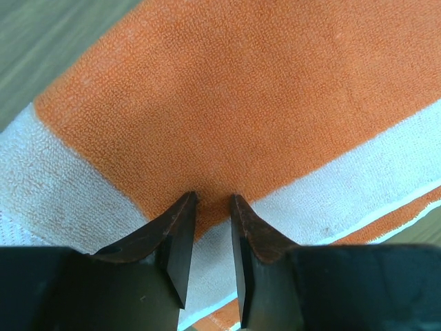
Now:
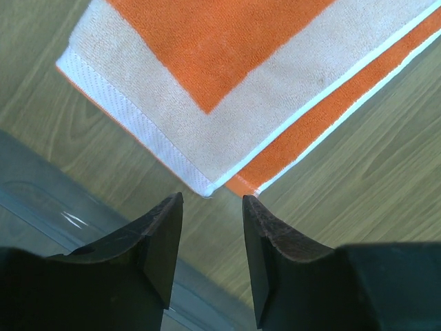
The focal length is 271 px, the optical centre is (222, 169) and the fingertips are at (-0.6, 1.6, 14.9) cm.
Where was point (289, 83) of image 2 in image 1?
[287, 227]
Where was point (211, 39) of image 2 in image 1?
[195, 170]
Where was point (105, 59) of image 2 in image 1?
[31, 206]
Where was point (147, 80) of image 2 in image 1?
[98, 219]
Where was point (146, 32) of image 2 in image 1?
[103, 161]
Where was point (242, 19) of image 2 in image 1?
[240, 151]
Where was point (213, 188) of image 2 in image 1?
out of view
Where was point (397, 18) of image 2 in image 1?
[425, 176]
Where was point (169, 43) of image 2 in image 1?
[136, 170]
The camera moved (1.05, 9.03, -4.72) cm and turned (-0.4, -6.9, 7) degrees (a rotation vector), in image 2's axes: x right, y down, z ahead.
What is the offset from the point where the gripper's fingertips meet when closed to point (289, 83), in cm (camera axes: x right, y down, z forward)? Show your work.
In image 1: (287, 227)
Lens distortion: small
With the camera's turn undone = (287, 227) rotated by (0.4, 6.9, -7) degrees = (329, 217)
Shift in y = 217 - 83 = 134 px
Pixels from centre = 217 - 169 = 48 px
Depth = (focal length × move down - pixels from centre × move ahead) / shift = (271 × 9.03 - 48 × (-4.72)) / 134 = (2447.13 - (-226.56)) / 134 = 2673.69 / 134 = 20.0 cm
Right of the camera = (x - centre x) × depth / focal length = (289 - 222) × 20.0 / 271 = 4.9 cm
Down from the camera = (y - centre y) × depth / focal length = (83 - 169) × 20.0 / 271 = -6.3 cm
Offset = (right, down, depth) - fingertips = (4.9, -6.3, 20.0) - (-0.6, 1.6, 14.9) = (5.5, -7.9, 5.1) cm
Would the fingertips close on that exact spot? no
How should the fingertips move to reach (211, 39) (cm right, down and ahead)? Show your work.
In image 1: (195, 170)
Lens distortion: small
With the camera's turn undone = (195, 170) rotated by (0.4, 6.9, -7) degrees = (228, 169)
Shift in y = 169 - 39 = 130 px
Pixels from centre = 169 - 169 = 0 px
Depth = (focal length × move down - pixels from centre × move ahead) / shift = (271 × 9.03 - 0 × (-4.72)) / 130 = (2447.13 - 0) / 130 = 2447.13 / 130 = 18.8 cm
Right of the camera = (x - centre x) × depth / focal length = (211 - 222) × 18.8 / 271 = -0.8 cm
Down from the camera = (y - centre y) × depth / focal length = (39 - 169) × 18.8 / 271 = -9.0 cm
Offset = (right, down, depth) - fingertips = (-0.8, -9.0, 18.8) - (-0.6, 1.6, 14.9) = (-0.2, -10.6, 3.9) cm
Would the fingertips close on that exact spot? no
